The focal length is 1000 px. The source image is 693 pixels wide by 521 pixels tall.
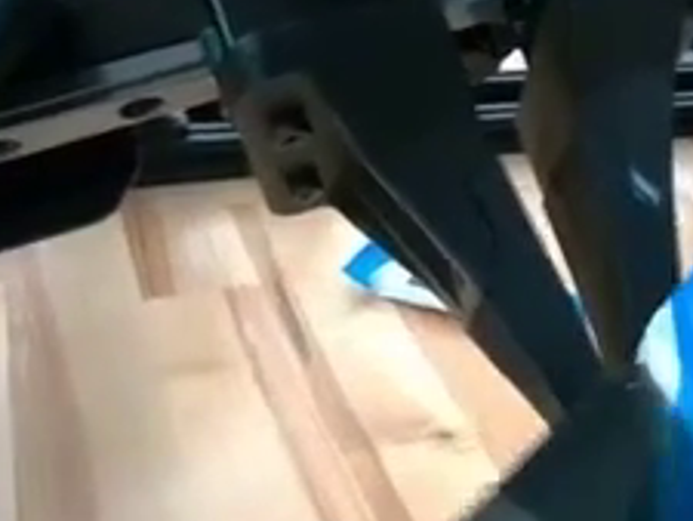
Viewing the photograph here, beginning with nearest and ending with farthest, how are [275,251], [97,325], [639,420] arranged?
[639,420] < [97,325] < [275,251]

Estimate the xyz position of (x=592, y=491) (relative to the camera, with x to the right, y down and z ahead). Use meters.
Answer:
(0.018, 0.017, 0.072)

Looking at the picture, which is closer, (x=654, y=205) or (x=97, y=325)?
(x=654, y=205)

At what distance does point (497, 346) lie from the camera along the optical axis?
14.4 cm

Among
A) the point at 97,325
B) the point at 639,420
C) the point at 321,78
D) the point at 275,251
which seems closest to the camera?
the point at 639,420

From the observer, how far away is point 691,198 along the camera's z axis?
0.483m

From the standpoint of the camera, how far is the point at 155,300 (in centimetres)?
39.7

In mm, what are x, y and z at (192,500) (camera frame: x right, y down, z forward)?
(-41, 68, 305)

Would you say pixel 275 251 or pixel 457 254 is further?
pixel 275 251

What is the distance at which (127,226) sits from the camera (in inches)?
17.62

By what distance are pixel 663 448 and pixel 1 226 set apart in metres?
0.124

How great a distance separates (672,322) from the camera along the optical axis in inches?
3.82

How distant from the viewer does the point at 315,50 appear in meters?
0.134

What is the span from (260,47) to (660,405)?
0.236 ft

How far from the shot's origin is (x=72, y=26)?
152 millimetres

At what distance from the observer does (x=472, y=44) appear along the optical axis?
165 mm

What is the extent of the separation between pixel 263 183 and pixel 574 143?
0.164ft

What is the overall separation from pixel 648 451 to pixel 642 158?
0.070 meters

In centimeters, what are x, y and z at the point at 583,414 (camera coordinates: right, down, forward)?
(2.1, 1.4, 8.8)

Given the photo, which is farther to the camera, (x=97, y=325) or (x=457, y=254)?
(x=97, y=325)

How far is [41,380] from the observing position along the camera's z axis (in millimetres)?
357

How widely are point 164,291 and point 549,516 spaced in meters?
0.344
